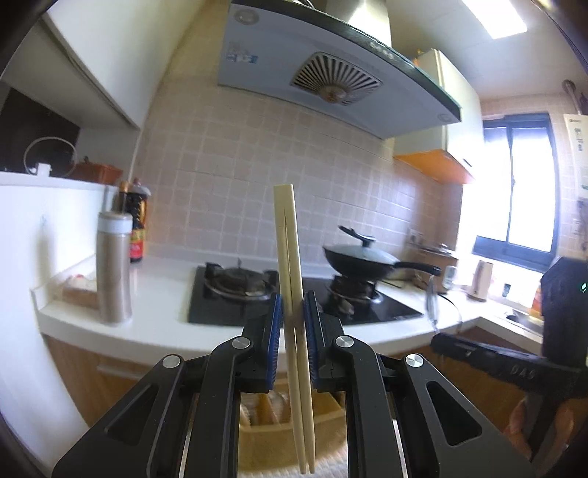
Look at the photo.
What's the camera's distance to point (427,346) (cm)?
58.1
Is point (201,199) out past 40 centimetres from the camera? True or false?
true
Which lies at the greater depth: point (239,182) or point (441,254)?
point (441,254)
